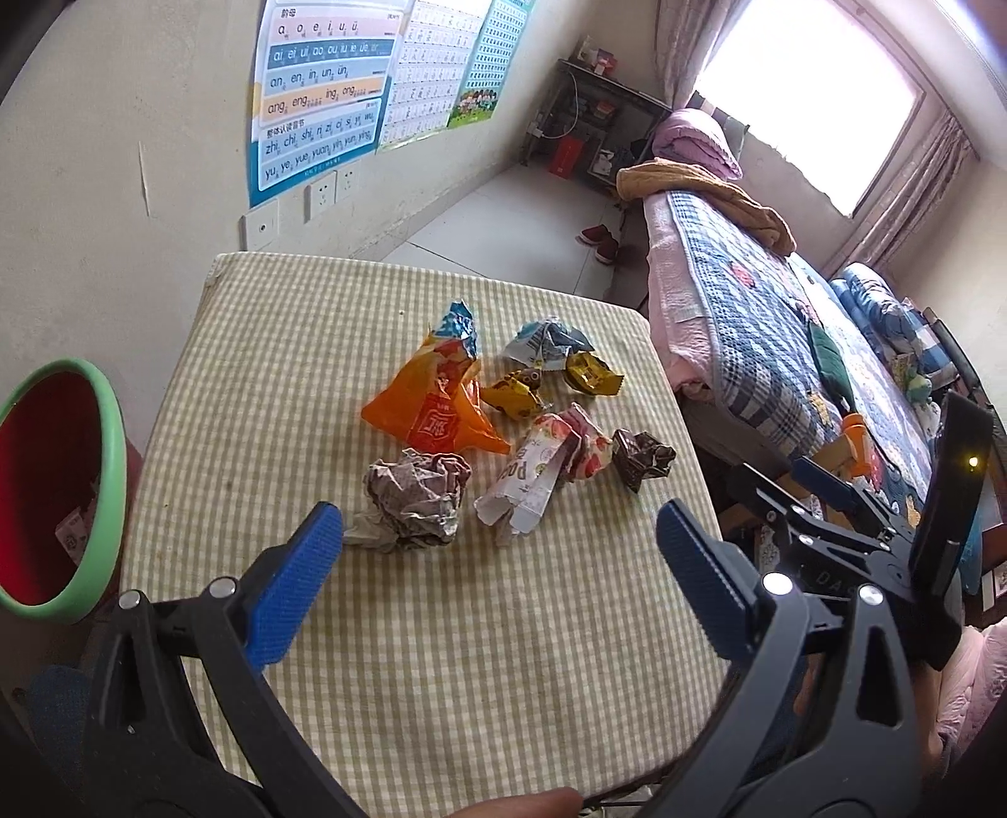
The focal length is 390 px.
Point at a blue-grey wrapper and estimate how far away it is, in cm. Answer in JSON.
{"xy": [548, 343], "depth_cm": 37.4}
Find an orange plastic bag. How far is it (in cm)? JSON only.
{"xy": [435, 409], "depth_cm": 30.0}
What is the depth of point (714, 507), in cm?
64.0
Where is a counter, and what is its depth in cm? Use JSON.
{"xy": [441, 630], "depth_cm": 22.8}
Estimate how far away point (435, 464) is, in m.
0.246
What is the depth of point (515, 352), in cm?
38.1
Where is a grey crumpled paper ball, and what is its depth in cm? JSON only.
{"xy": [416, 498], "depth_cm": 22.5}
